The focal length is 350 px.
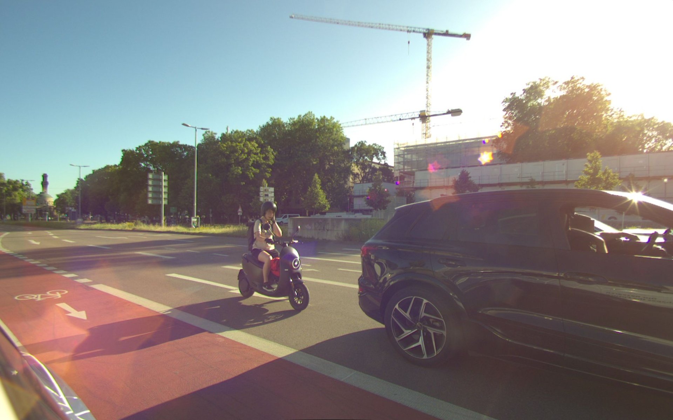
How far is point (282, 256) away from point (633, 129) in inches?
2319

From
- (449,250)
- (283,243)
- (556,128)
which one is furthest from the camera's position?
(556,128)

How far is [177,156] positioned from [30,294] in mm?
74272

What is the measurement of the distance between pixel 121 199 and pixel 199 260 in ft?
256

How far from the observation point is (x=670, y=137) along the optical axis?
50.4 metres

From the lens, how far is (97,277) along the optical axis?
8.56m

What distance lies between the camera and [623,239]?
11.7ft

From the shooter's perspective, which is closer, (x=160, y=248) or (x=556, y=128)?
(x=160, y=248)

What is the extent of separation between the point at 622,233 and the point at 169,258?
12.2 metres

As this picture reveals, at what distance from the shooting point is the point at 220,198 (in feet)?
219

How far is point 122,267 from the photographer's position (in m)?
10.1

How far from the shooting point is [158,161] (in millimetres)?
74285

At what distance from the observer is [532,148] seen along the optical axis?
52950 millimetres

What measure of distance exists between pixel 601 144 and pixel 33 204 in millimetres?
96638

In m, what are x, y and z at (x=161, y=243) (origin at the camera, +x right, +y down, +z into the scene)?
(-9.05, 1.80, 18.67)

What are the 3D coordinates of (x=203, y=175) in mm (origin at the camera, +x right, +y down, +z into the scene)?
(-20938, -5270, 57318)

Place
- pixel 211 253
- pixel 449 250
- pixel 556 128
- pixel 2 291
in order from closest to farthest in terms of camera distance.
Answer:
pixel 449 250, pixel 2 291, pixel 211 253, pixel 556 128

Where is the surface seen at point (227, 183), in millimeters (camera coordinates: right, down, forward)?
(-20349, -4856, 68447)

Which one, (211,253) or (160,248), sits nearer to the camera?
(211,253)

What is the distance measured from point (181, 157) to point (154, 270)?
75750 millimetres

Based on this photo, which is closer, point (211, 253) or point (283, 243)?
point (283, 243)

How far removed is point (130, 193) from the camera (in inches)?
3138

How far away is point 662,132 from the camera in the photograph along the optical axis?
5168cm
